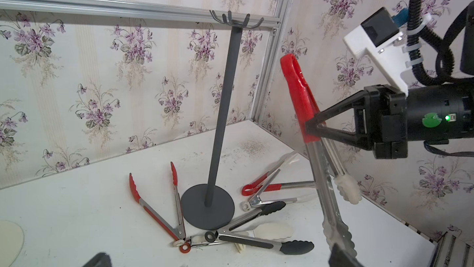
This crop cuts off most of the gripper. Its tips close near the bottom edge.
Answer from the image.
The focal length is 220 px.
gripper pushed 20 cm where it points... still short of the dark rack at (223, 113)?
yes
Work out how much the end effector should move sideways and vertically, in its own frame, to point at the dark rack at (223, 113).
right 0.3 cm, then down 7.0 cm
